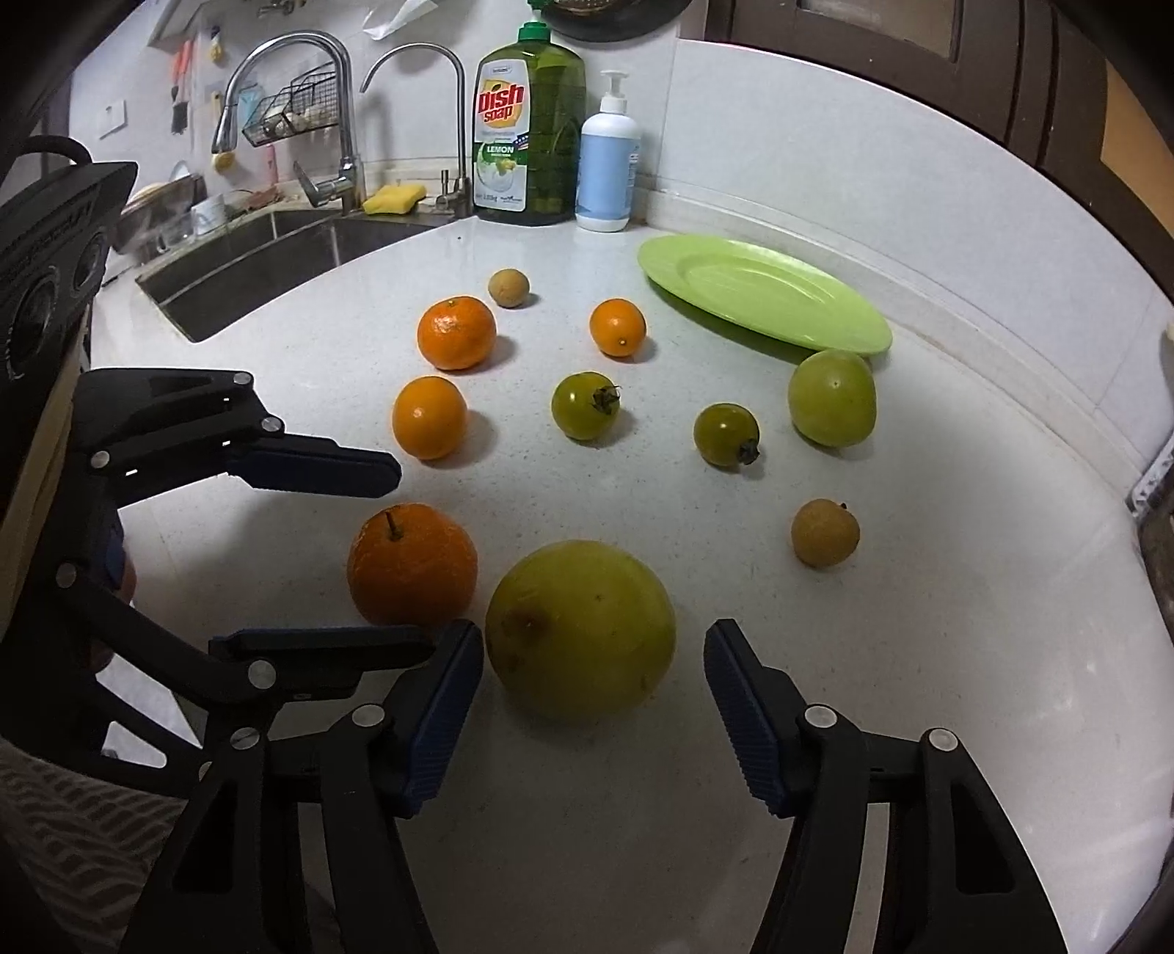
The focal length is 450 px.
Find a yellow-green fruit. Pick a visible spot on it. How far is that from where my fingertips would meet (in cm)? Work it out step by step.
Where the fingertips would meet: pixel (596, 629), depth ≈ 12.9 cm
Yellow-green fruit: pixel (579, 632), depth ≈ 9.3 cm
Forward = object depth - fingertip depth = 9.3 - 12.9 = -3.6 cm
Right of the fingertips ≈ -0.4 cm
Down from the fingertips ≈ -1.0 cm
Distance = sqrt(forward^2 + right^2 + down^2) = sqrt((-3.6)^2 + (-0.4)^2 + (-1.0)^2) = 3.8 cm
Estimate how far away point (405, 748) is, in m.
0.07
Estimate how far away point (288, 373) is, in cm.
22.1
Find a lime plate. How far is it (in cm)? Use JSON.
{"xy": [764, 294], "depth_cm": 33.2}
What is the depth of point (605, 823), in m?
0.10
